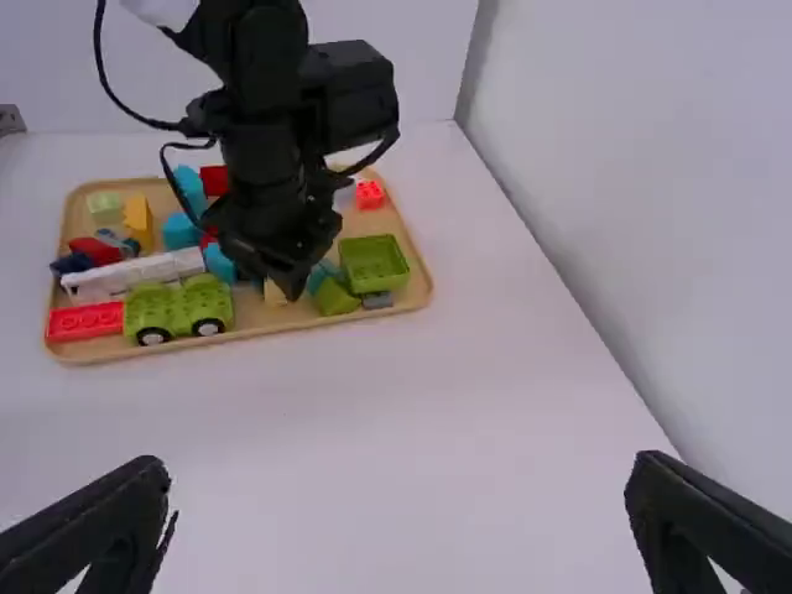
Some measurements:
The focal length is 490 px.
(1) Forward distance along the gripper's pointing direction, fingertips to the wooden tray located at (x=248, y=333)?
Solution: 13.2 inches.
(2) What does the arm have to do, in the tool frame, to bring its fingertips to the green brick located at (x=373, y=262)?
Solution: Left: 1.1 inches, down: 4.5 inches, forward: 16.1 inches.
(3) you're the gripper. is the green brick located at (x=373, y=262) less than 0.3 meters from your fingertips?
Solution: No.
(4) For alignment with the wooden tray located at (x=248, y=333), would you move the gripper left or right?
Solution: Left.
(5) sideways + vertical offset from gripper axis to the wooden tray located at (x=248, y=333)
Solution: Left: 5.7 inches, down: 6.2 inches.
